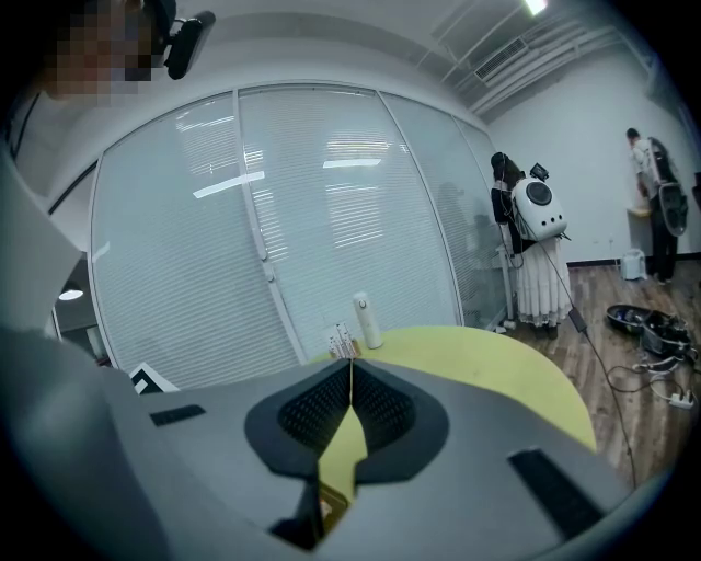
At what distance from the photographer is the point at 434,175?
99.9 cm

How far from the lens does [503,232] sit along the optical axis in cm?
126.1

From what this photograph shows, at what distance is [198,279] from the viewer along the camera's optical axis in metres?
0.525

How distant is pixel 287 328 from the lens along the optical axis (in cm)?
64.7

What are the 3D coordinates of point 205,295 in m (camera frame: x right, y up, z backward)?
(-0.593, -0.073, -0.534)

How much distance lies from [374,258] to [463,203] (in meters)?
0.964

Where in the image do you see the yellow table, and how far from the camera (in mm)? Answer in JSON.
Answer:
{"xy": [494, 352], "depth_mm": 314}

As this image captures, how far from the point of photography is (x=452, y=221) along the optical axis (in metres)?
1.036

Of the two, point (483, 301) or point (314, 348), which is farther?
point (483, 301)

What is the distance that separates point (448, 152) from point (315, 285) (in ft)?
4.974

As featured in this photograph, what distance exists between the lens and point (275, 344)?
630 millimetres

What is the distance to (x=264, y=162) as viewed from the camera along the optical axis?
62.7 centimetres

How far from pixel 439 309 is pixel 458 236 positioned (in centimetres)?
54.9

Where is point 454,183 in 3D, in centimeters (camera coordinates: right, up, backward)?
(79.7, 73.5, -107.4)

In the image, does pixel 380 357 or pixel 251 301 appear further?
pixel 251 301

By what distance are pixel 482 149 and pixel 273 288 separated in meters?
2.534

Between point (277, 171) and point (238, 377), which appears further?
point (277, 171)

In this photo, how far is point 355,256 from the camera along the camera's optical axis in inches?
30.47
